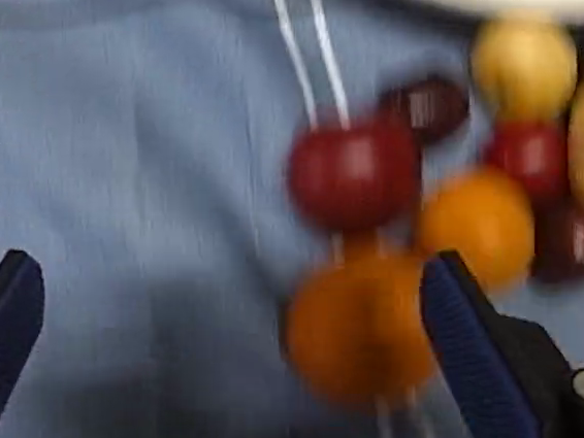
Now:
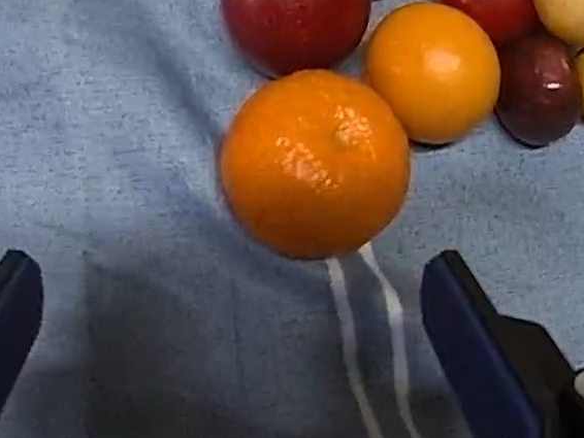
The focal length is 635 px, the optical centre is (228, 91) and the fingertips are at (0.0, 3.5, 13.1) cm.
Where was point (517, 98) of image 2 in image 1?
[548, 264]
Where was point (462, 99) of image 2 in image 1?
[502, 266]
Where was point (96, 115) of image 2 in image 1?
[167, 273]
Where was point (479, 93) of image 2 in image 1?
[516, 260]
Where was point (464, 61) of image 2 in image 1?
[505, 236]
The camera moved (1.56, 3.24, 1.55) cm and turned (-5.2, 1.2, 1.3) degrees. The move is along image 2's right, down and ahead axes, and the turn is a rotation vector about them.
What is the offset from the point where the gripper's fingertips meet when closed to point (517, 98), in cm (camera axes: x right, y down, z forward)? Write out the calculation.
Match in image 1: (548, 264)
Lens distortion: too large to triangulate
Depth by eye ≈ 16.7 cm
Right of the camera ≈ 8.2 cm
Down from the camera ≈ 0.2 cm
Offset = (right, down, depth) − fingertips = (8.2, 0.2, 16.7) − (0.0, 3.5, 13.1) = (8.2, -3.3, 3.6) cm
Is that point where the fingertips would close? no
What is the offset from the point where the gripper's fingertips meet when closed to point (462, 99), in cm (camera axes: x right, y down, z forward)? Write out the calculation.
Match in image 1: (502, 266)
Lens distortion: too large to triangulate
Depth by eye ≈ 15.7 cm
Right of the camera ≈ 6.1 cm
Down from the camera ≈ 0.2 cm
Offset = (right, down, depth) − fingertips = (6.1, 0.2, 15.7) − (0.0, 3.5, 13.1) = (6.1, -3.3, 2.6) cm
Is that point where the fingertips would close? no
